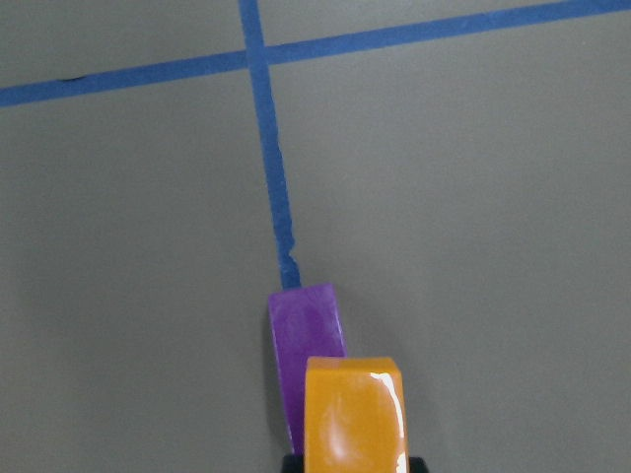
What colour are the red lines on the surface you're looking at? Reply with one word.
Blue
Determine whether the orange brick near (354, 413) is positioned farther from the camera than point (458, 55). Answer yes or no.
No.
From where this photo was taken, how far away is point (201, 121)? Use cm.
Around 23.4cm.
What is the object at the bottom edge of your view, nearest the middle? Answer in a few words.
An orange block
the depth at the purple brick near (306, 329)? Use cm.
Around 20.6cm.
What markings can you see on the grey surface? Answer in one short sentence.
Blue lines cross the grey surface.
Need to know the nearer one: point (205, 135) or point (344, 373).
Point (344, 373).
